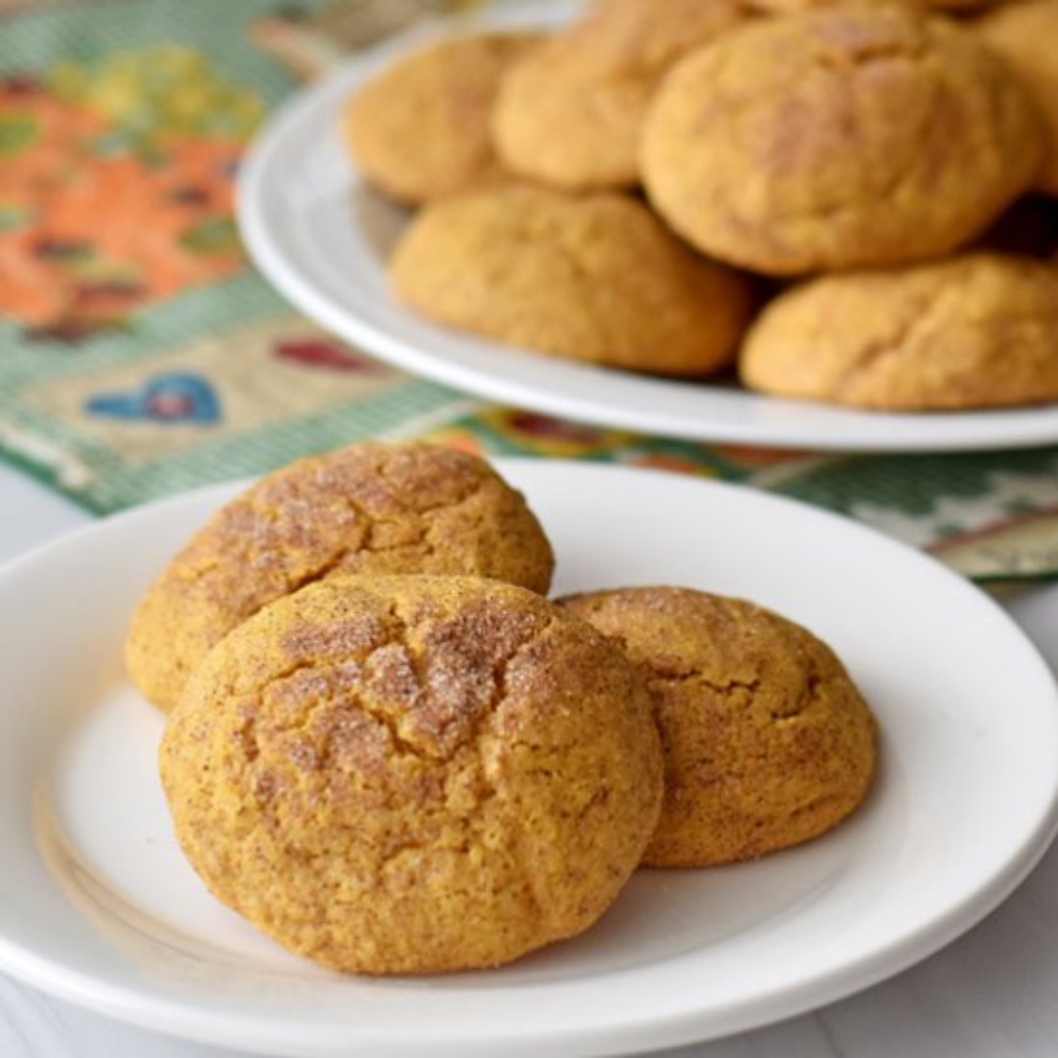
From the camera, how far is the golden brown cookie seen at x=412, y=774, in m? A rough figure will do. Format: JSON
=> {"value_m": 0.41}
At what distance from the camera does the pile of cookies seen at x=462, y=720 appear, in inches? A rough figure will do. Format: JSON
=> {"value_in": 16}
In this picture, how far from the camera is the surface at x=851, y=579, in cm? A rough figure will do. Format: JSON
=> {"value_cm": 51}
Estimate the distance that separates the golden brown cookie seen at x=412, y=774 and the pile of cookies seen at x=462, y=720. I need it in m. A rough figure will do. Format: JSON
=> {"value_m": 0.01}
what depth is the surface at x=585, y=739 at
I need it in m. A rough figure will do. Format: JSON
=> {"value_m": 0.41}
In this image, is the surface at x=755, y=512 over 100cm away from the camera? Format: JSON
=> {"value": false}
